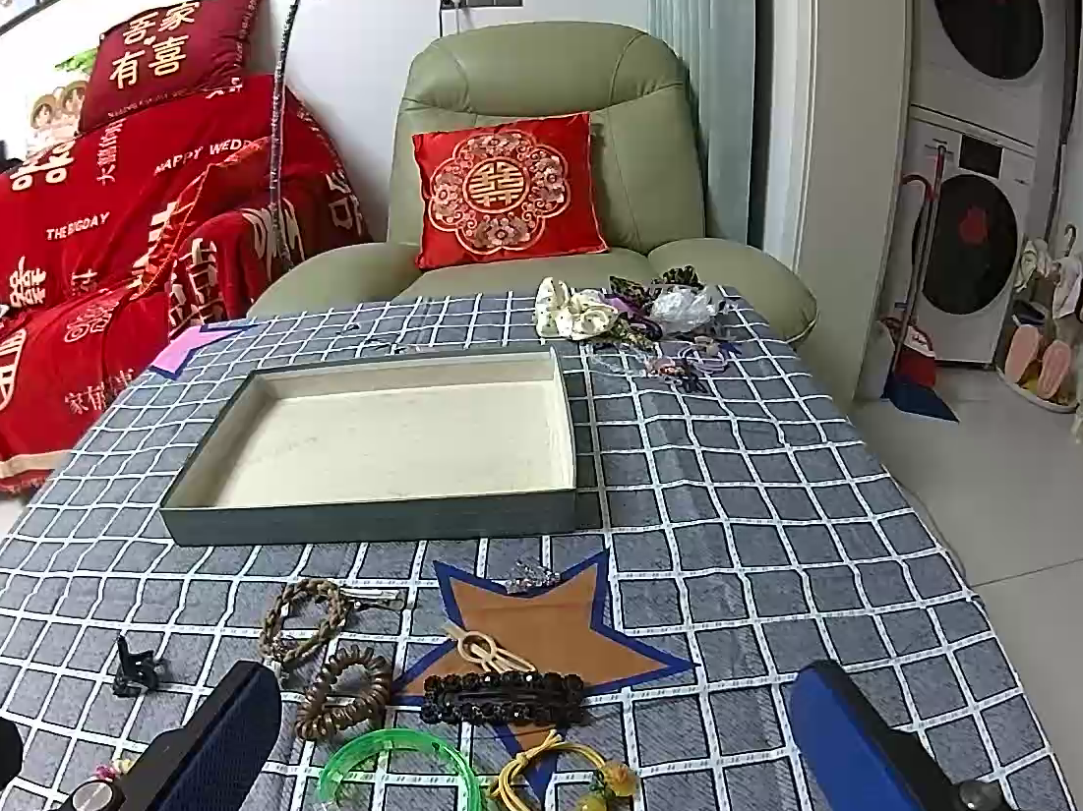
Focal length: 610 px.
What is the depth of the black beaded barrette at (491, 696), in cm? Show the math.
True size ≈ 7.9 cm
Edge pixels: (424, 695), (583, 699)
Size in pixels = √((583 − 424)² + (699 − 695)²) = 159 px
Depth = focal length × true size / size in pixels = 610 × 7.9 / 159 = 30.3 cm
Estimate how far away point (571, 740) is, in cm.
27.0
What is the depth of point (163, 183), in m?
1.384
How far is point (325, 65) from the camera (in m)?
1.480
